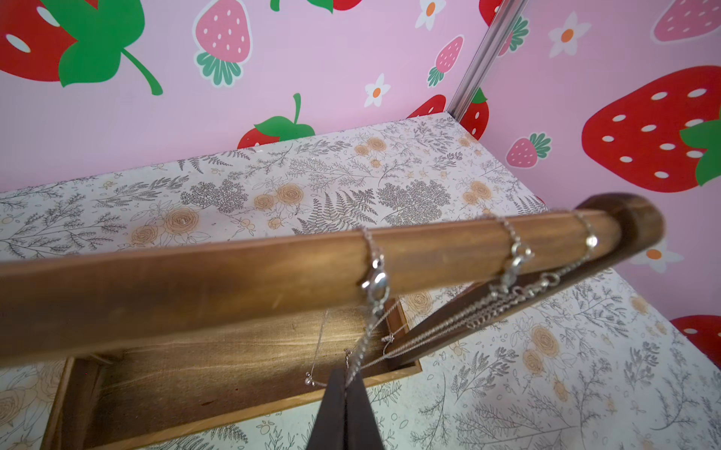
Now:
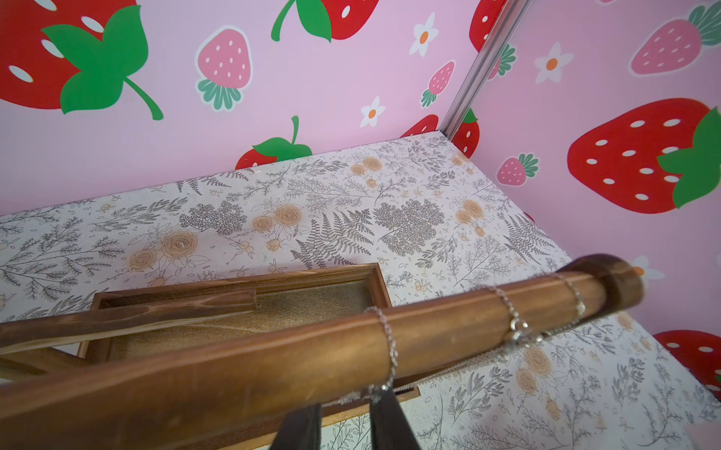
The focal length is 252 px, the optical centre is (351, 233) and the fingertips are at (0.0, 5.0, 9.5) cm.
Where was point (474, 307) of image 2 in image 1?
[470, 230]
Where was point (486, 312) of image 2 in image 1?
[483, 236]
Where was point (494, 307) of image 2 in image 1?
[493, 231]
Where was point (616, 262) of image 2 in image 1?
[633, 197]
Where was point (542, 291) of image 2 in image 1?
[549, 221]
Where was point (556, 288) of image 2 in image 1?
[564, 220]
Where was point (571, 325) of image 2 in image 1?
[580, 264]
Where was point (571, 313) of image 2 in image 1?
[581, 247]
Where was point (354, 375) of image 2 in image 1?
[329, 285]
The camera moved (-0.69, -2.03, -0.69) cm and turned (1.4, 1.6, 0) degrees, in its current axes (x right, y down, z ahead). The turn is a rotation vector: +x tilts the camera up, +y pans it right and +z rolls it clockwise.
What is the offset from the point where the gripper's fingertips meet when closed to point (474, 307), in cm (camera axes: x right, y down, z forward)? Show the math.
In image 1: (470, 230)
Lens distortion: small
Corrected for the turn = (470, 230) rotated by (-1.4, -1.6, 0) degrees = (462, 236)
Disparity in y = 236 - 307 = -71 px
Pixels from centre = 236 - 233 = 3 px
Depth = (focal length * move down - pixels from centre * move ahead) / disparity = (252 * (-2.03) - 3 * (-0.69)) / (-71) = (-511.56 - (-2.07)) / (-71) = -509.49 / (-71) = 7.2 cm
Right of the camera = (x - centre x) * depth / focal length = (474 - 351) * 7.2 / 252 = 3.5 cm
Down from the camera = (y - centre y) * depth / focal length = (307 - 233) * 7.2 / 252 = 2.1 cm
Offset = (right, down, depth) - fingertips = (3.5, 2.1, 7.2) - (0.0, 5.0, 9.5) = (3.5, -2.9, -2.3) cm
Would the fingertips close on that exact spot? no
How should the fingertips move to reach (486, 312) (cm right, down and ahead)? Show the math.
In image 1: (483, 236)
Lens distortion: small
Corrected for the turn = (483, 236) rotated by (-1.4, -1.6, 0) degrees = (474, 242)
Disparity in y = 242 - 312 = -70 px
Pixels from centre = 242 - 233 = 9 px
Depth = (focal length * move down - pixels from centre * move ahead) / disparity = (252 * (-2.03) - 9 * (-0.69)) / (-70) = (-511.56 - (-6.21)) / (-70) = -505.35 / (-70) = 7.2 cm
Right of the camera ≈ 3.9 cm
Down from the camera ≈ 2.1 cm
Offset = (right, down, depth) - fingertips = (3.9, 2.1, 7.2) - (0.0, 5.0, 9.5) = (3.9, -2.9, -2.3) cm
Would the fingertips close on that exact spot? no
